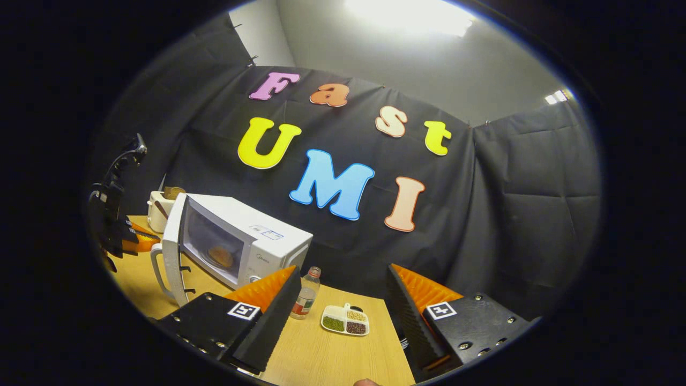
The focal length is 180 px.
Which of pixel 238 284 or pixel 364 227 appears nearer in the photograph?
pixel 238 284

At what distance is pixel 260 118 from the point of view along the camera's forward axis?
842 mm

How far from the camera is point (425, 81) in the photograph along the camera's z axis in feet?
3.285

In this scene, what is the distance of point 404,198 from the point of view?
809 mm

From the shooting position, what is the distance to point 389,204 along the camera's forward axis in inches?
31.72

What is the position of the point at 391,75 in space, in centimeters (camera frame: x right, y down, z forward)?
(38.1, -108.7, 101.2)

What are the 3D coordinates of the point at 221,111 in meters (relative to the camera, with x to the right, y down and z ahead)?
(-0.830, -0.659, 0.822)

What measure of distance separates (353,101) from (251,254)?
1004mm

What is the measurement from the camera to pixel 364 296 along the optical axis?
67.5 cm

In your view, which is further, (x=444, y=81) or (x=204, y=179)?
(x=444, y=81)

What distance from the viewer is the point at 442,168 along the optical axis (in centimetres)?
81.8

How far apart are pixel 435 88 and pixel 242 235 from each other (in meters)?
1.603

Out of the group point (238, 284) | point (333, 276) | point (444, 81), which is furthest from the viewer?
point (444, 81)

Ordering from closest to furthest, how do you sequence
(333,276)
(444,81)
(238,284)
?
(238,284) → (333,276) → (444,81)

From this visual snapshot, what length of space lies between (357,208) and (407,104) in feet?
2.619

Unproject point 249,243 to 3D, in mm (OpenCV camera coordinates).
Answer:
(-225, 126, 358)

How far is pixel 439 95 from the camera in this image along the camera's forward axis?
3.171 ft

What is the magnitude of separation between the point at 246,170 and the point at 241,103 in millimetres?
566

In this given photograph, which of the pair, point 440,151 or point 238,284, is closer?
point 238,284

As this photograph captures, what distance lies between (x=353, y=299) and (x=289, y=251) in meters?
0.468

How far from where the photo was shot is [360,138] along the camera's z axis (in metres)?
0.850

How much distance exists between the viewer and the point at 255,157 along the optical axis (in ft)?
2.704

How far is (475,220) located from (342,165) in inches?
27.55
